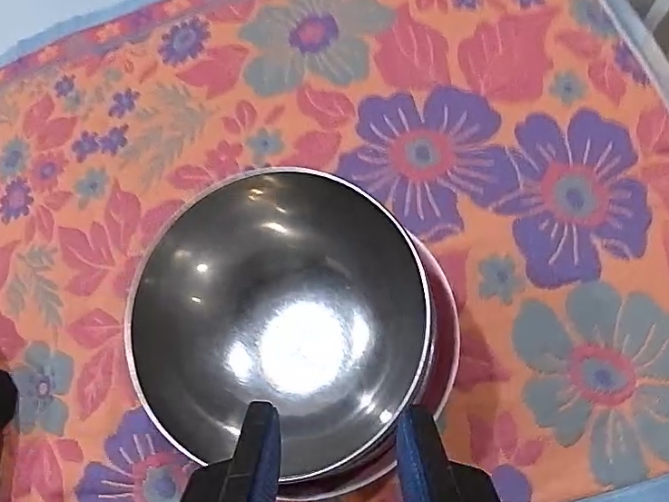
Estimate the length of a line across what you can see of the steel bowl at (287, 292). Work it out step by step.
Real size: about 11.9 cm
Edges: (185, 453), (375, 201)
Size in pixels = sqrt((375 - 185)^2 + (453 - 201)^2) = 316 px
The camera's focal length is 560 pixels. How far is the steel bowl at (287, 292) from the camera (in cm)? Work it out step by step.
Depth = focal length * real size / size in pixels = 560 * 11.9 / 316 = 21.1 cm
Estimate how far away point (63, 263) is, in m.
0.368
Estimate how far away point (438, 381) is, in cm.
21.3
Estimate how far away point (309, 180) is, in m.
0.213
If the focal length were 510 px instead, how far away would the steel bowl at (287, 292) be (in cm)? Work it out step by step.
Depth = focal length * real size / size in pixels = 510 * 11.9 / 316 = 19.2 cm
